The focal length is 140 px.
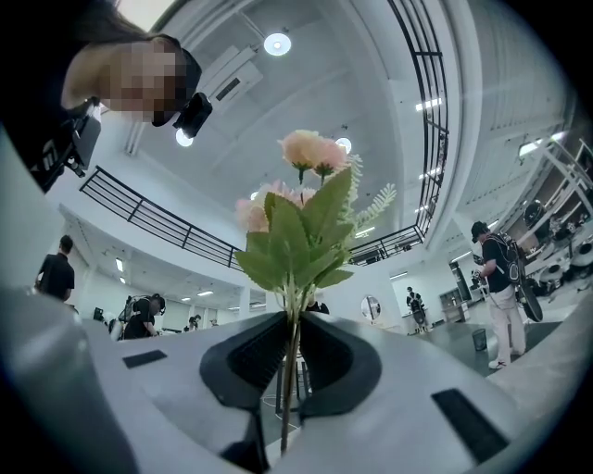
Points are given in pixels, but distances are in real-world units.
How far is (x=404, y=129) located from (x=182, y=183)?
782.7cm

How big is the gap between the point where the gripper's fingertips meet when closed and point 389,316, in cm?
353.7

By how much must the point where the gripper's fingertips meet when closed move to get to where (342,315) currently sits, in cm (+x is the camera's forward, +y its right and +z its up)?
(286.8, 108.2, -165.2)

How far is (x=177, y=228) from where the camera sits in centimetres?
316.8

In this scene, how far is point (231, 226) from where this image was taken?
17.083ft

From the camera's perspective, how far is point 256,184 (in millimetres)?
4883

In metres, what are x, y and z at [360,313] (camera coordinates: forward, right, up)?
(2.833, 1.472, -1.622)

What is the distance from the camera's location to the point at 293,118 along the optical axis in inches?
124.05

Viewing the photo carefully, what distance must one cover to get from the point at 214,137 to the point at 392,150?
5.753m

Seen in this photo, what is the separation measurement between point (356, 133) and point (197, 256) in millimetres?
5805

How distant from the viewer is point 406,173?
4.368m

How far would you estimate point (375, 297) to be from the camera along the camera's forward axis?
9.437 ft

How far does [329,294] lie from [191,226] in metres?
4.130

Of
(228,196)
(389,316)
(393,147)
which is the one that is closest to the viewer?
(389,316)

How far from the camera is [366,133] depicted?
3408mm

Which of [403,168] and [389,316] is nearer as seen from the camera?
[389,316]

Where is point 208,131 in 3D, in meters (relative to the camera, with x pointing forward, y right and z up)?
(3.101, -2.617, 3.280)

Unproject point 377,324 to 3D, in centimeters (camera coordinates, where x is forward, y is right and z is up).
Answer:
(255.4, 177.5, -179.8)

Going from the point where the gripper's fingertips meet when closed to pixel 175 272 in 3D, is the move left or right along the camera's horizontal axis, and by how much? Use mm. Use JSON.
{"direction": "left", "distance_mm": 3366}

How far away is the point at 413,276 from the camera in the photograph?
4.047 metres

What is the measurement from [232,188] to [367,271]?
526.9 centimetres

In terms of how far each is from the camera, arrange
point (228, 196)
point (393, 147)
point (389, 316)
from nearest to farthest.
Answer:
point (389, 316) → point (393, 147) → point (228, 196)

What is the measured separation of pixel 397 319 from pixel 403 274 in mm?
2452

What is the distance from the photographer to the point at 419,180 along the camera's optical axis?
14.848ft

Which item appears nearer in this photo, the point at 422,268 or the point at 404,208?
the point at 422,268

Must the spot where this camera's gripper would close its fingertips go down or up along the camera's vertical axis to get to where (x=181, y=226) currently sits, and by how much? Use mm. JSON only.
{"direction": "up", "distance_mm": 505}

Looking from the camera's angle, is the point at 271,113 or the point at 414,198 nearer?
the point at 271,113
